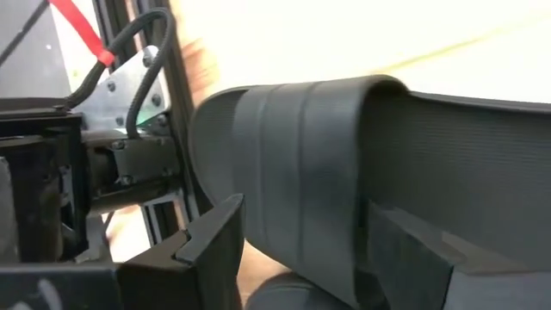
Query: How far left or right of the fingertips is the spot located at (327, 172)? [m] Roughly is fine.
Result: right: 0.01 m
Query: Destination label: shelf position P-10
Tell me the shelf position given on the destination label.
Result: The shelf position is P-10.
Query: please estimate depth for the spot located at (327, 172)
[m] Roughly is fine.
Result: 0.11 m
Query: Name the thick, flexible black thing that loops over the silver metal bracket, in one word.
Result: Cable
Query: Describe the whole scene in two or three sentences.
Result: A large, dark grey curved object with a ribbed surface stretches across the view, with black gripper fingers along the bottom edge. On the left is black machinery with a silver metal bracket, black cabling and a red strip. The background is pale and brightly lit, with some tan areas.
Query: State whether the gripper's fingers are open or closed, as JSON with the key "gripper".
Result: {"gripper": "open"}
